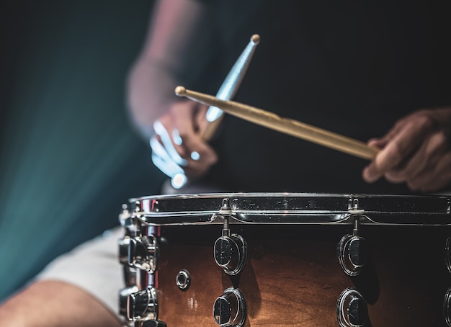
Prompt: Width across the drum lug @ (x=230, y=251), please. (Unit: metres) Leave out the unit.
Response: 0.029

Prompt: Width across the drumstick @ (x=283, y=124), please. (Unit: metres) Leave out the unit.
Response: 0.014

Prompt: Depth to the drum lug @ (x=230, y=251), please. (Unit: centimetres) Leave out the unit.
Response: 74.0

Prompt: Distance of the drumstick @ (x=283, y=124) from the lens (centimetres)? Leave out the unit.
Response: 85.3

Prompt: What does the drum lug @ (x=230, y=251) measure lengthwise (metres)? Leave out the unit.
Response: 0.053

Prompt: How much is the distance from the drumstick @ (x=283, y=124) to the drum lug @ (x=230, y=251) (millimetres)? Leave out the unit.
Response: 172

